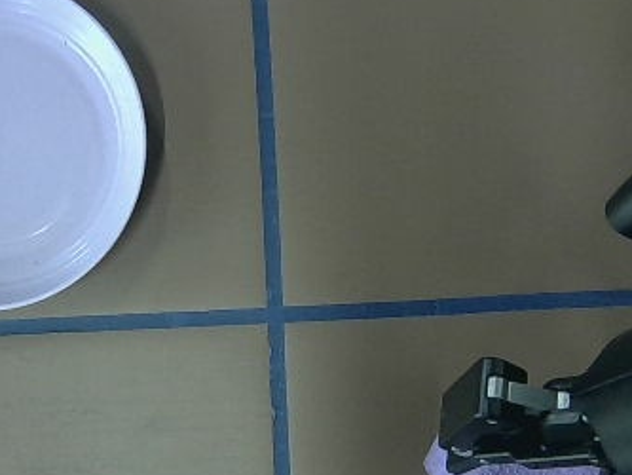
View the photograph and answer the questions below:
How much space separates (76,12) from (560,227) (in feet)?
1.032

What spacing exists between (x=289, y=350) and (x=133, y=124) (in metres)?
0.166

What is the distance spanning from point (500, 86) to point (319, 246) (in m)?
0.143

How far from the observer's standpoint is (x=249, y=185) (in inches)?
21.15

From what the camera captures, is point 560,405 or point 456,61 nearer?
point 560,405

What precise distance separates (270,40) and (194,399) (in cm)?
22.4

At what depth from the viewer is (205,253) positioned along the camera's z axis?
536 mm

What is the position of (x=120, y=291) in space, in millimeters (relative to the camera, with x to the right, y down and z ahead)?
(-121, 33, 535)

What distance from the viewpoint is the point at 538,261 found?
1.772ft

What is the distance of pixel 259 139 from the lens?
538 millimetres

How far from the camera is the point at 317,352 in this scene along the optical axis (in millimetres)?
537

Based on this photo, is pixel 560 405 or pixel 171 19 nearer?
pixel 560 405

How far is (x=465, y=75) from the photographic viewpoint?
0.540m

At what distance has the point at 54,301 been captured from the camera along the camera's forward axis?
21.01 inches

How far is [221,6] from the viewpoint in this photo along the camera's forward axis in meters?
0.538

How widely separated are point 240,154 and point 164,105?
56 mm

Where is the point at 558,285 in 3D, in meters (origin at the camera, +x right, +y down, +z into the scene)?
(0.146, 0.030, 0.540)

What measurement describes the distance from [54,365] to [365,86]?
10.12 inches

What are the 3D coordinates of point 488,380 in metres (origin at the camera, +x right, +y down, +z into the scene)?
(0.074, 0.062, 0.384)

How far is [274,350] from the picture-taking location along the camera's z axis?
21.12 inches
